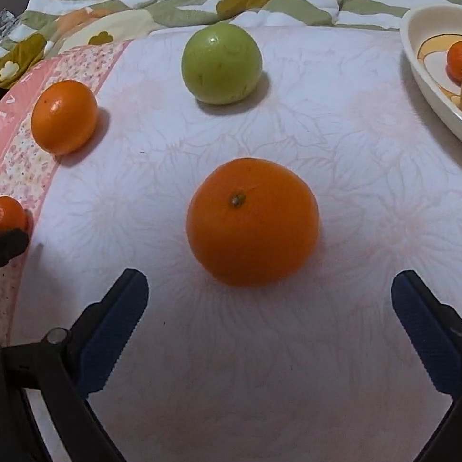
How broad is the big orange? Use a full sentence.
The physical width of the big orange comes out to 5.5 centimeters.
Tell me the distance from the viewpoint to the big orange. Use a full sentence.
The big orange appears at a camera distance of 10.9 centimeters.
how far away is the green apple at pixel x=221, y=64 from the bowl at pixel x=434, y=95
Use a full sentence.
The distance of the bowl from the green apple is about 12.8 centimeters.
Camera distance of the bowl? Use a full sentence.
The bowl sits 14.6 centimeters from the camera.
